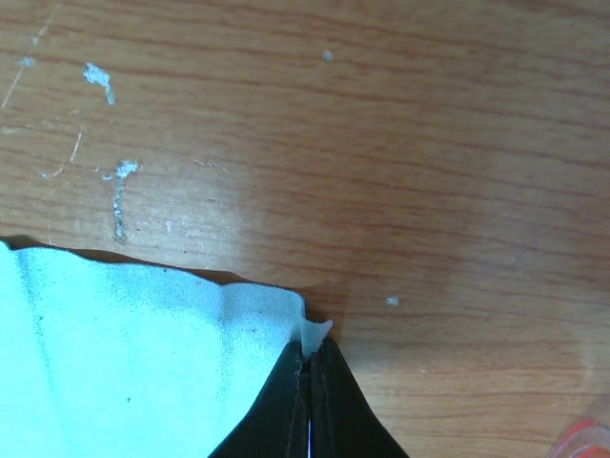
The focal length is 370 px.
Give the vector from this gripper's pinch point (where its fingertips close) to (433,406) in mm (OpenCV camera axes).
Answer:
(33, 16, 4)

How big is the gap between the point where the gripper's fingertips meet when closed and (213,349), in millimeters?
25

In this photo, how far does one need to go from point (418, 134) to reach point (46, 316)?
102 mm

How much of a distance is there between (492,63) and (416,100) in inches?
0.52

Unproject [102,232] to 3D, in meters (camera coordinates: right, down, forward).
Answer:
(-0.046, 0.001, 0.084)

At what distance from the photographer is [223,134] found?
71mm

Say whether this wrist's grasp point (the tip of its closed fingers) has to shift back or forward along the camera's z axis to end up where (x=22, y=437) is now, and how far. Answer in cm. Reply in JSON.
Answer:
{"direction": "forward", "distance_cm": 2.9}

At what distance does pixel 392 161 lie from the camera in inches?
2.78

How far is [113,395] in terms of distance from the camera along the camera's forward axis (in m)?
0.109

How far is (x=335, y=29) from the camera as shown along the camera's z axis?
61 millimetres

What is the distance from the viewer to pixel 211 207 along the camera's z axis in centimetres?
7.9

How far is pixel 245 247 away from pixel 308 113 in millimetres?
32

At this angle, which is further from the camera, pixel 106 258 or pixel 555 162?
pixel 106 258

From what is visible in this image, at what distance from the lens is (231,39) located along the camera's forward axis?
63 mm

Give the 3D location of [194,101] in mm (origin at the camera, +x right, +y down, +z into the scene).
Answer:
(-20, -23, 69)

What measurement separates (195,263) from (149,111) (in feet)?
0.113

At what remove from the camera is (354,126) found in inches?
2.69

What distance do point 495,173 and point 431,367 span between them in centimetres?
5.2

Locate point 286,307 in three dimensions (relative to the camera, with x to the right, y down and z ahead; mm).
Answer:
(-4, 19, 88)

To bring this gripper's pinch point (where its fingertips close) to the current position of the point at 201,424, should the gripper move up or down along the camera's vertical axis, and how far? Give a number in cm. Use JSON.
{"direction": "down", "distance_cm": 2.7}

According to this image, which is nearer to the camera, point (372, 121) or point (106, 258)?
point (372, 121)

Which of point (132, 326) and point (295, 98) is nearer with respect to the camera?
point (295, 98)

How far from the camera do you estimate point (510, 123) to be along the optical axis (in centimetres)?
6.5

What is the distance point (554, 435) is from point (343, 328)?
68 millimetres

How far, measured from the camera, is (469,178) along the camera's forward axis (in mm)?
71
